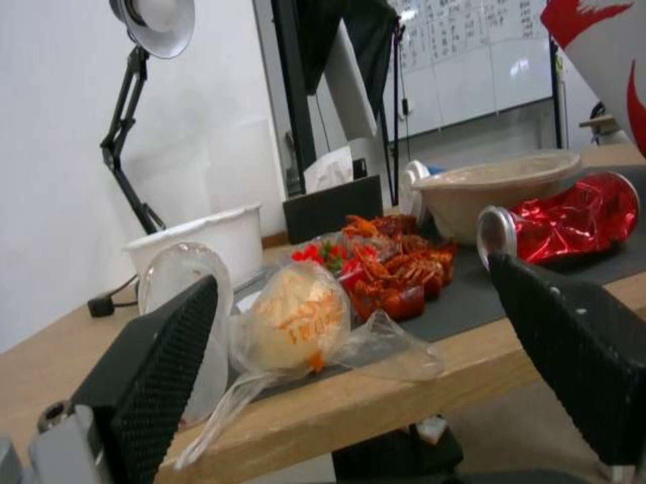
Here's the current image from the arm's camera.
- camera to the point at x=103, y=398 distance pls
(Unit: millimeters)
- 68 mm
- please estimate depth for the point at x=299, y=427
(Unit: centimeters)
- 20.5 cm
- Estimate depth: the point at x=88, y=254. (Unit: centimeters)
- 81.6 cm
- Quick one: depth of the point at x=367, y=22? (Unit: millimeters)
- 1391 mm
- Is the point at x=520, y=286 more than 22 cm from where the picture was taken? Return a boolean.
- False
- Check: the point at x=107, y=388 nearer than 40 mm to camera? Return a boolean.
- False
